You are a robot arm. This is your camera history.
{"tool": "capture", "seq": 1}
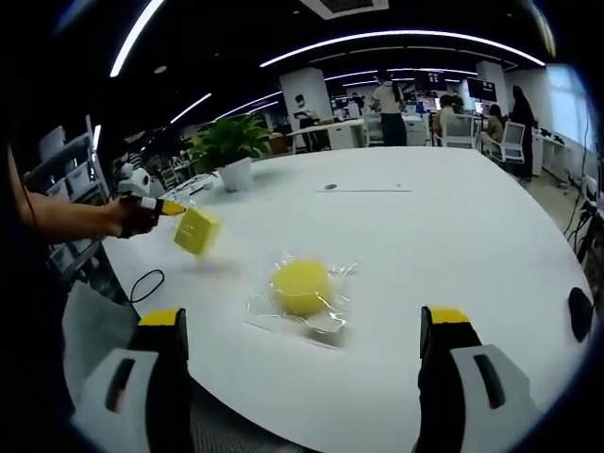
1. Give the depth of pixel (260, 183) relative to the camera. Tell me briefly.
84.8 cm, roughly.
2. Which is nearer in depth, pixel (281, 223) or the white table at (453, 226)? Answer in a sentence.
The nearer one is the white table at (453, 226).
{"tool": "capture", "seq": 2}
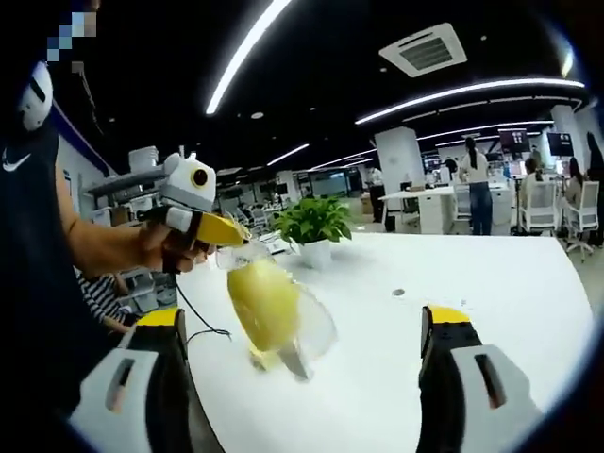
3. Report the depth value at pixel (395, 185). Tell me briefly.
About 485.3 cm.
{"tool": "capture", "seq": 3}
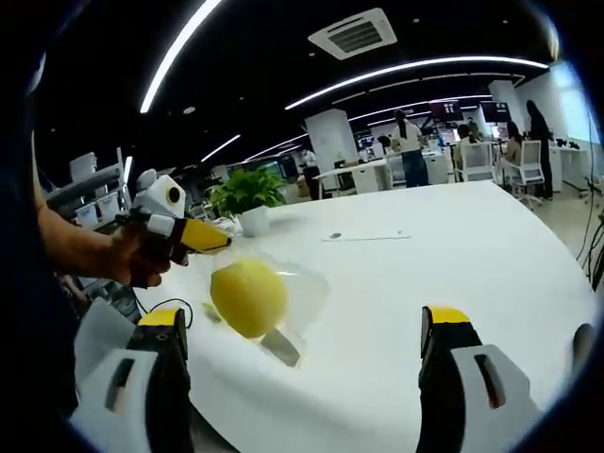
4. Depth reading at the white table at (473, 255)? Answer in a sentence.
Its depth is about 30.6 cm.
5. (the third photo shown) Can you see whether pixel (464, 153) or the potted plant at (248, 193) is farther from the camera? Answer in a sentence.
I'd go with pixel (464, 153).
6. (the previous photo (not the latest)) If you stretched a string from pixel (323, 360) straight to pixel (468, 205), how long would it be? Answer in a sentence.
I get 297.0 cm.
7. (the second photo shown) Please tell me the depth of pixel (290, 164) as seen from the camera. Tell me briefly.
About 554.0 cm.
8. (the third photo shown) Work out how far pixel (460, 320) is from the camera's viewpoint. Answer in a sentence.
Its depth is about 6.7 cm.
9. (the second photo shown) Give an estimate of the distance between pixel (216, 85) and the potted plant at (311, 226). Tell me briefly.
Approximately 242.8 cm.
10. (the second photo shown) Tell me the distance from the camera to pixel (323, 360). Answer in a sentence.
It's roughly 35.4 cm from the lens.
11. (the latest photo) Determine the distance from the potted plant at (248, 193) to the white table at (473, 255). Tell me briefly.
roughly 85.0 cm
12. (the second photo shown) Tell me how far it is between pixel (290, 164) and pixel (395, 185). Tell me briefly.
Estimated: 301.0 cm.
